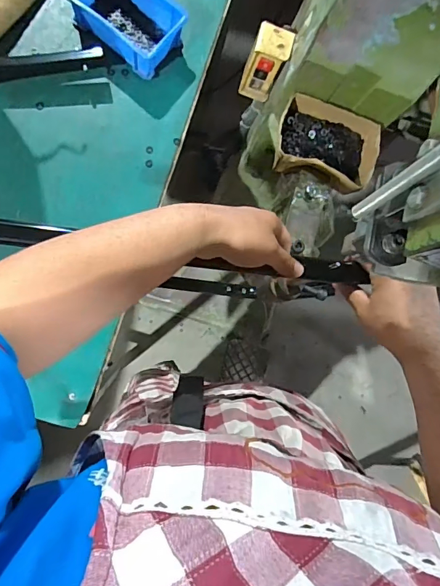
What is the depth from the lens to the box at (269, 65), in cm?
63.3
